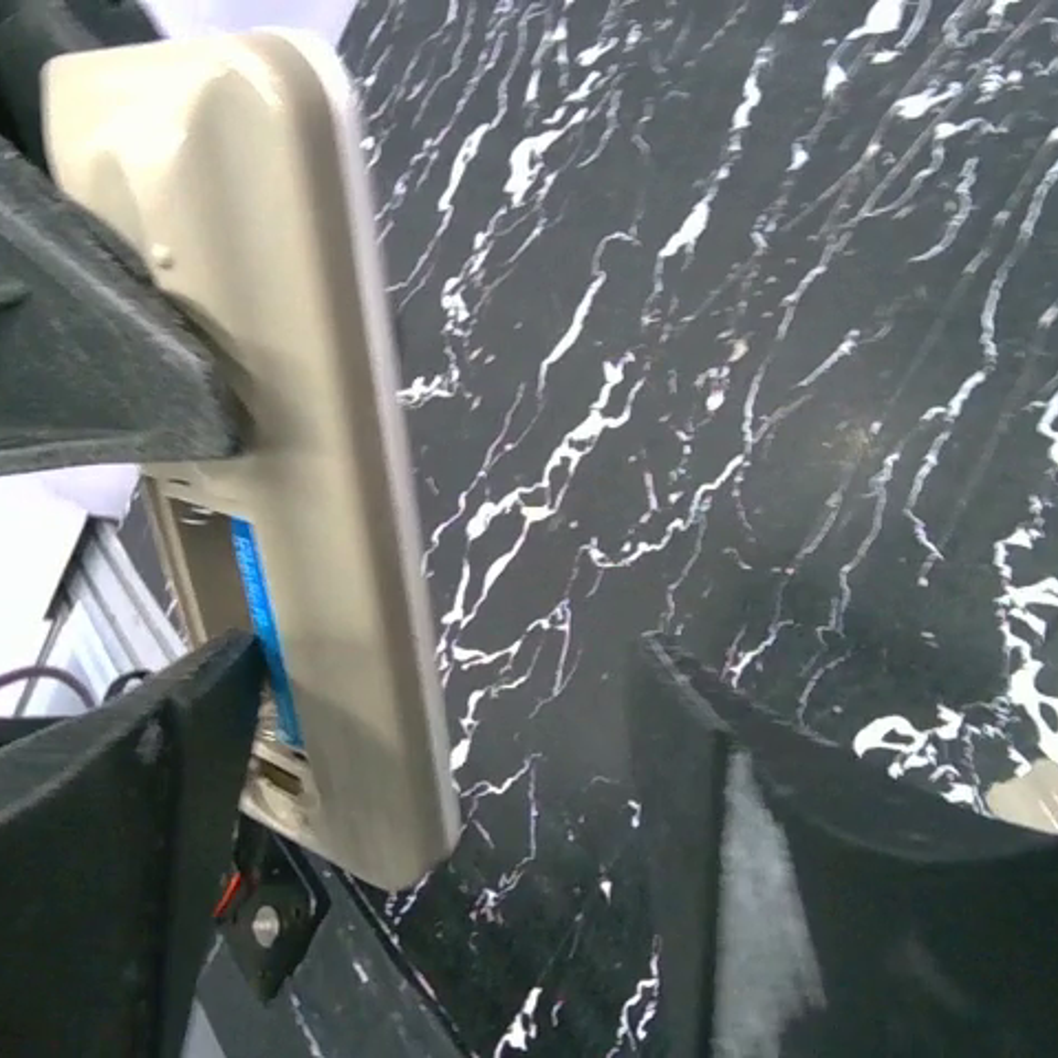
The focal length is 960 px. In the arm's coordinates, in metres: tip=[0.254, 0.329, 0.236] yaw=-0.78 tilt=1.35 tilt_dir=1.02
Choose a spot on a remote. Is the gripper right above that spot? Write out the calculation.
Remote: at (281, 331)
Going straight down, the gripper lands at: (438, 651)
Gap right in the image ≈ 0.021 m, ignoring height (the point only appears left of the landing spot because of the viewpoint)
Gap up in the image ≈ 0.026 m
Image right, in the arm's axes = (cos(yaw), sin(yaw)) = (cos(-0.78), sin(-0.78)) = (0.711, -0.703)
Image up, in the arm's axes = (-sin(yaw), cos(yaw)) = (0.703, 0.711)
Move = gap right × image right + gap up × image up = 0.021 × (0.711, -0.703) + 0.026 × (0.703, 0.711) = (0.033, 0.004) m
New position = tip + move = (0.254, 0.329) + (0.033, 0.004) = (0.287, 0.333) m
Length of the move = √(0.033² + 0.004²) = 0.033 m
Lined up (within 0.02 m)? 0.033 ≥ 0.02, so no
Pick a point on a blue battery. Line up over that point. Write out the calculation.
Blue battery: at (263, 618)
Going straight down, the gripper lands at: (438, 651)
Gap right in the image ≈ -0.011 m
Gap up in the image ≈ 0.002 m
Image right, in the arm's axes = (cos(yaw), sin(yaw)) = (cos(-0.78), sin(-0.78)) = (0.711, -0.703)
Image up, in the arm's axes = (-sin(yaw), cos(yaw)) = (0.703, 0.711)
Move = gap right × image right + gap up × image up = -0.011 × (0.711, -0.703) + 0.002 × (0.703, 0.711) = (-0.006, 0.009) m
New position = tip + move = (0.254, 0.329) + (-0.006, 0.009) = (0.248, 0.338) m
Length of the move = √((-0.006)² + 0.009²) = 0.011 m
Lined up to begin with (within 0.02 m)? 0.011 < 0.02, so yes
